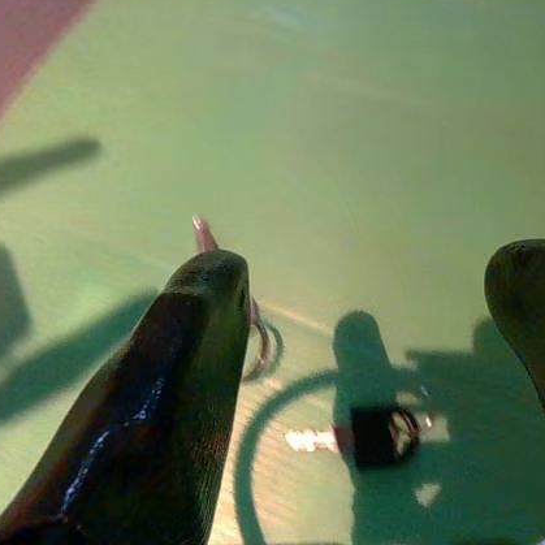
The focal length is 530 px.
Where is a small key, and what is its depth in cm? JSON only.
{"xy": [380, 437], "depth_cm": 17.0}
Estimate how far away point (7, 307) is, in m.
0.190
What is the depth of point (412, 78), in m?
0.225
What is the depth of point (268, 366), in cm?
18.0
